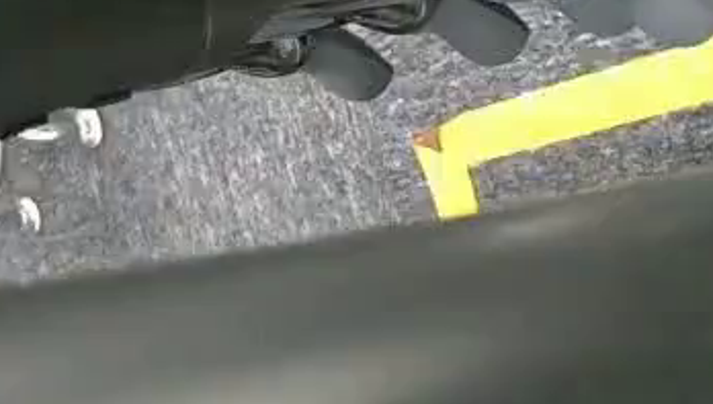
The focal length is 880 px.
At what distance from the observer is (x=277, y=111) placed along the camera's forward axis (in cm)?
74.3

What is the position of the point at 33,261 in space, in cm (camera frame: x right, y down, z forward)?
(-34.2, 6.6, 99.6)

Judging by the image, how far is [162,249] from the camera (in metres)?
0.862

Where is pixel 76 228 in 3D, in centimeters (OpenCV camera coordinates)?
(-28.2, 2.9, 94.7)

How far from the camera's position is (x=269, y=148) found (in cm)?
75.2

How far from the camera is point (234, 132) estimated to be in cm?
78.1

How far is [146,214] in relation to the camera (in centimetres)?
87.4

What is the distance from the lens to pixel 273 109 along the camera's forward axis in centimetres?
74.6

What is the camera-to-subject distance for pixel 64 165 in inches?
37.39

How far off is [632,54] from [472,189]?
148mm

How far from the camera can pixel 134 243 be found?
890 mm

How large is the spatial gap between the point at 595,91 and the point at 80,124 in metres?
0.574

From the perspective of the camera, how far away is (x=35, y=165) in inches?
38.42

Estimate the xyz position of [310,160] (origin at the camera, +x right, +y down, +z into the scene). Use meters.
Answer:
(-0.034, -0.032, 0.719)

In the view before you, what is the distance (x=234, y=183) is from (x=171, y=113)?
0.105 m
